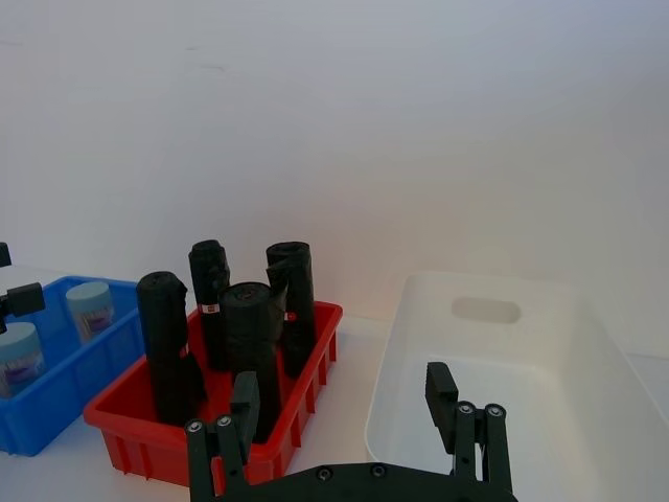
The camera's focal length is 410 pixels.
[request] Find out if pixel (560, 367) is farther than 60 centimetres from the camera
Yes or no?
[reply] no
[request] Does the camera see pixel (30, 301) from a shorter distance than pixel (87, 229)? Yes or no?
[reply] yes
[request] What is the Euclidean distance between pixel (368, 449) and the cotton swabs at pixel (89, 307)? Tell me briefly.
[reply] Roughly 42.1 centimetres in a straight line.
[request] Distance of the cotton swabs at pixel (89, 307) from the lens? Tell me briefly.
[reply] Roughly 51.4 centimetres from the viewpoint.
[request] What's the depth of pixel (181, 414) in this frame? Tell me briefly.
[reply] Its depth is about 41.1 centimetres.
